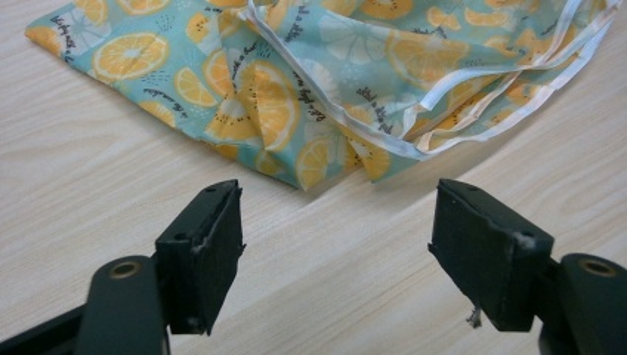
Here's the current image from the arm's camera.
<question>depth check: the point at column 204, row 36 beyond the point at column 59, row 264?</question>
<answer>yes</answer>
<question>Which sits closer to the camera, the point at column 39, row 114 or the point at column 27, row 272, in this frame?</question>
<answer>the point at column 27, row 272</answer>
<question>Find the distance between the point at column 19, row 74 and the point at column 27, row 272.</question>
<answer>14.1 cm</answer>
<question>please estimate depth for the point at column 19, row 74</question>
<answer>21.6 cm</answer>
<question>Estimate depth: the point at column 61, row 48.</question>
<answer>22.1 cm</answer>
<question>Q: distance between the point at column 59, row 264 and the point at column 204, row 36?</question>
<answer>16.8 cm</answer>
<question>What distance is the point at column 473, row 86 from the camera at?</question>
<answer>20.2 cm</answer>
